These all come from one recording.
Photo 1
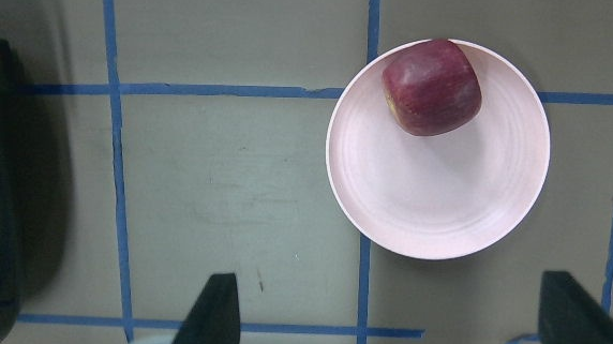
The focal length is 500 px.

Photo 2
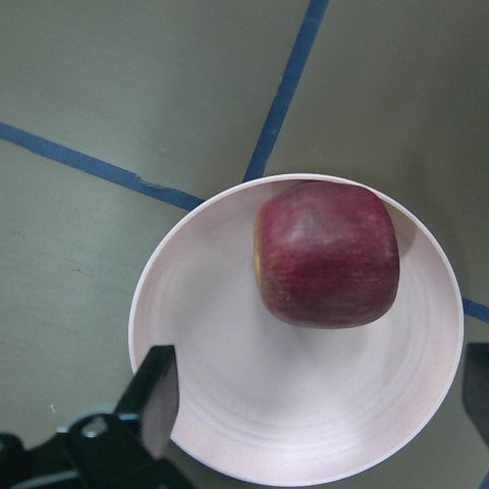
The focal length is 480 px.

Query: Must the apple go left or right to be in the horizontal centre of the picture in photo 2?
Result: left
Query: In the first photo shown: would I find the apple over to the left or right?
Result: right
